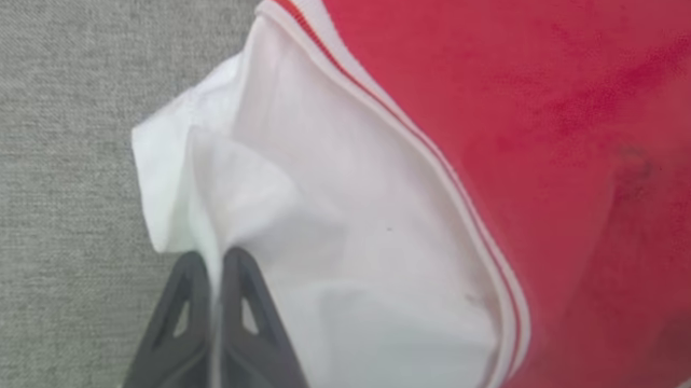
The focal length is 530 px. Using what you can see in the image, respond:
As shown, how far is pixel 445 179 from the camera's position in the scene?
6.15 inches

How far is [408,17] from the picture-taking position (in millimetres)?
171

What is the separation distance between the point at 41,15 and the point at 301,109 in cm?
7.9

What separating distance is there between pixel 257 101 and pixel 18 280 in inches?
3.23

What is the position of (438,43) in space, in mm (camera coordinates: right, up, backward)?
(28, 46, -174)

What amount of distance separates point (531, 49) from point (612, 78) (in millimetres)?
31

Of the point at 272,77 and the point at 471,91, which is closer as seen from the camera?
the point at 272,77

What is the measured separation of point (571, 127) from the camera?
0.604 ft

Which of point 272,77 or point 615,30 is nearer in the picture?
point 272,77

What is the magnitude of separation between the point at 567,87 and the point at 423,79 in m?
0.05

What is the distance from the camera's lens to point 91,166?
138 mm

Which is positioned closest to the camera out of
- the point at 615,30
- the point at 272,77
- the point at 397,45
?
the point at 272,77

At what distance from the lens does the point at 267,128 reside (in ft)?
0.47

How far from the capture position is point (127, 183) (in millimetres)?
141

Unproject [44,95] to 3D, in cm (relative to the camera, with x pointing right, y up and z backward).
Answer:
(-8.4, 2.8, -13.6)

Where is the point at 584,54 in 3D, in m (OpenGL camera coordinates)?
(0.078, 0.046, -0.195)

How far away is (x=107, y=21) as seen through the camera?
145 millimetres

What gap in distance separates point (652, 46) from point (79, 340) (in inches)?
8.30

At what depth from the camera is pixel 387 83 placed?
16.2 centimetres

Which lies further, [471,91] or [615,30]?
[615,30]

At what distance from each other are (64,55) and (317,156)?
78mm

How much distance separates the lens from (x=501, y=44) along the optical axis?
18.4 cm

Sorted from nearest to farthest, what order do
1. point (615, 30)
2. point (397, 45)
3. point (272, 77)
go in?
point (272, 77), point (397, 45), point (615, 30)
